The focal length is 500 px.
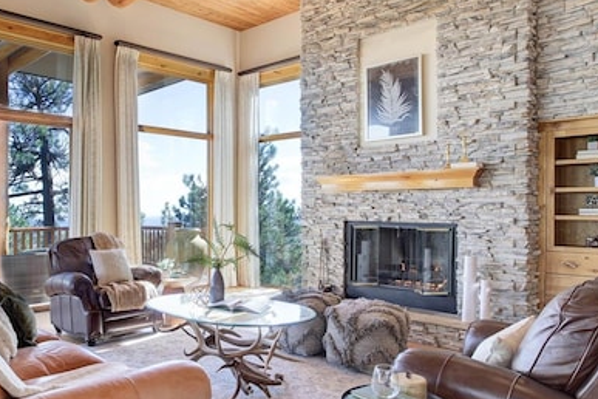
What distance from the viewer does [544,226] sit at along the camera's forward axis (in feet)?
16.3

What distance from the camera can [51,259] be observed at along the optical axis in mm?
4640

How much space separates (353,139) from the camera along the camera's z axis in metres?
5.83

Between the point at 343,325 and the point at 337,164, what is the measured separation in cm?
246

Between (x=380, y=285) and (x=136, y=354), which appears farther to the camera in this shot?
(x=380, y=285)

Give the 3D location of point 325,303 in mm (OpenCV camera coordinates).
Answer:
(214, 903, 4329)

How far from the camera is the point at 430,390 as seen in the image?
200 cm

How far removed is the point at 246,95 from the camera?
761 cm

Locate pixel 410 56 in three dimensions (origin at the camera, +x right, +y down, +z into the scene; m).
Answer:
(1.10, -1.44, 5.47)

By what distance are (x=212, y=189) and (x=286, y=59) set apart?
212cm

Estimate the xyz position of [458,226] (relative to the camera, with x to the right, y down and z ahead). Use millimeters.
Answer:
(1484, 273, 5042)

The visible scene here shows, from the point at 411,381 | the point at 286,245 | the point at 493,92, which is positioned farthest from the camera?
the point at 286,245

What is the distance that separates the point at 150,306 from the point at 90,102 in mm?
3106

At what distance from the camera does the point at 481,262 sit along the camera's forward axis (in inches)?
192

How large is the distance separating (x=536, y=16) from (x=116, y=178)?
4656 mm

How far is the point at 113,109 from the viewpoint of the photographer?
19.8ft

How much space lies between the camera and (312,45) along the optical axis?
6.21 m

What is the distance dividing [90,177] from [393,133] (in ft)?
11.3

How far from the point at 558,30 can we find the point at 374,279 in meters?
2.82

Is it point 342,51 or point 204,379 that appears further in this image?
point 342,51

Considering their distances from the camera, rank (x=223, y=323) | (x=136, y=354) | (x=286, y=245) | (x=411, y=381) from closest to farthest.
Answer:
1. (x=411, y=381)
2. (x=223, y=323)
3. (x=136, y=354)
4. (x=286, y=245)

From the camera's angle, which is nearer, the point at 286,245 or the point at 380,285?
the point at 380,285

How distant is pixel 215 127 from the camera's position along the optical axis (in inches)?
293
